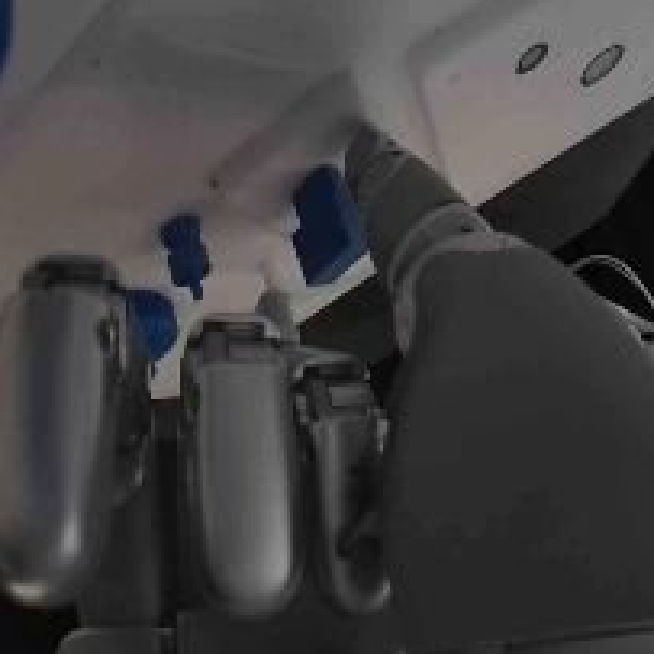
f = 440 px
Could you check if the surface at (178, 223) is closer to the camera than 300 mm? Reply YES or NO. YES.
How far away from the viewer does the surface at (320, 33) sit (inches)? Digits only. 3.8
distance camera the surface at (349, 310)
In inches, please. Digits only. 13.6
